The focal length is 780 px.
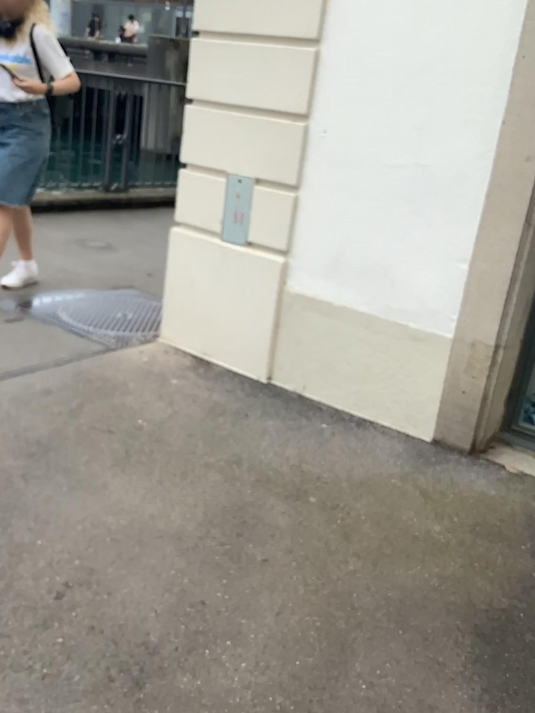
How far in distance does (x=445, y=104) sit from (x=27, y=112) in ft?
7.04

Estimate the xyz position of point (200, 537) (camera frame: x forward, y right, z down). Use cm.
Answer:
(226, -19, 52)

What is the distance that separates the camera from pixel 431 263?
2898mm

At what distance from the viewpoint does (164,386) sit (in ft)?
10.6

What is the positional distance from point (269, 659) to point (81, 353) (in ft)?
6.44

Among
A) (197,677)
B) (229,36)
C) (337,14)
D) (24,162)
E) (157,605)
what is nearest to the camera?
(197,677)

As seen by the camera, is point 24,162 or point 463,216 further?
point 24,162

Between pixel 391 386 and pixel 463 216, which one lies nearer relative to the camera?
pixel 463 216

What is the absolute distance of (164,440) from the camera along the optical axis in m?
2.78

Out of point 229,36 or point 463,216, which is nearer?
point 463,216

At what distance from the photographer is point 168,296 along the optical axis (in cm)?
366

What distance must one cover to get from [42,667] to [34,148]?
9.19ft

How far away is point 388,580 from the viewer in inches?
85.6

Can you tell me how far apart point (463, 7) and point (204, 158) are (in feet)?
4.13

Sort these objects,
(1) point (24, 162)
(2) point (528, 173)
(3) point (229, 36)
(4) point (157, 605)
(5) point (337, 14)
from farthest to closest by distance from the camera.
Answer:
(1) point (24, 162) → (3) point (229, 36) → (5) point (337, 14) → (2) point (528, 173) → (4) point (157, 605)

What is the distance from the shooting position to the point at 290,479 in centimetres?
263

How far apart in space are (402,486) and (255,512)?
56 cm

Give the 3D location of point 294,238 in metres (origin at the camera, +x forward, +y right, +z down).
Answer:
(3.22, 0.11, -0.49)

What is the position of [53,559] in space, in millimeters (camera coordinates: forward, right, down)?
(2086, -576, 544)

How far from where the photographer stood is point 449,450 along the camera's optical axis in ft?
9.78

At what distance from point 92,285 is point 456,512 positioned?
274cm

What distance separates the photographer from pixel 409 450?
2.95m

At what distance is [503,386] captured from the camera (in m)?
2.94
